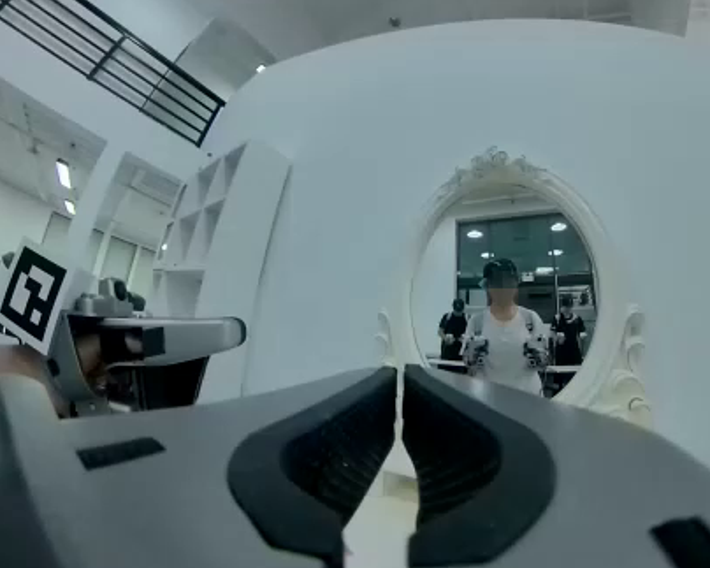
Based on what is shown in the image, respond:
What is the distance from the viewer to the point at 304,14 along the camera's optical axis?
131.86 inches

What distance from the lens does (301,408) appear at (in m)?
0.081

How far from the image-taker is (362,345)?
777mm

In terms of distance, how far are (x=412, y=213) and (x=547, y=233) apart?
38.3 centimetres

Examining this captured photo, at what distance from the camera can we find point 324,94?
1.318 metres

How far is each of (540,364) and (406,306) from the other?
1.155ft

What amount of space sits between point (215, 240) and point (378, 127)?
800 millimetres

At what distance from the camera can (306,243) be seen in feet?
3.409

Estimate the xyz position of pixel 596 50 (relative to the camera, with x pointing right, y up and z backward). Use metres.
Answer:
(0.757, 0.739, -0.425)

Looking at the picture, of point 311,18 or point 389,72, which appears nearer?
point 389,72

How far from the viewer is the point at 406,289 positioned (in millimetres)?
701

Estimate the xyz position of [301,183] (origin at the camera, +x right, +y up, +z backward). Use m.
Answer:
(-0.258, 0.452, -1.175)

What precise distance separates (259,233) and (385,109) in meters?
0.774

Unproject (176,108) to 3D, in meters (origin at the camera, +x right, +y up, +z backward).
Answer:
(-2.484, 2.175, -2.826)

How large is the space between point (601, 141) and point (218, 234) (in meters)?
1.344

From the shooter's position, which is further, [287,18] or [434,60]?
[287,18]

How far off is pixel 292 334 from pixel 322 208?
49.1 cm

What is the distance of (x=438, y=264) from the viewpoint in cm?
70.0

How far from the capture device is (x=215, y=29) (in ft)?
10.365

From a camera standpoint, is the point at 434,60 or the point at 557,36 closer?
the point at 557,36

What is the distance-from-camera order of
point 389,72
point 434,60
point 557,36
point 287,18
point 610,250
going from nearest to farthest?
point 610,250 < point 557,36 < point 434,60 < point 389,72 < point 287,18

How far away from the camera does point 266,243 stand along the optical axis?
1.222 metres

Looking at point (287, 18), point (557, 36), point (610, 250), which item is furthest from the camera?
point (287, 18)
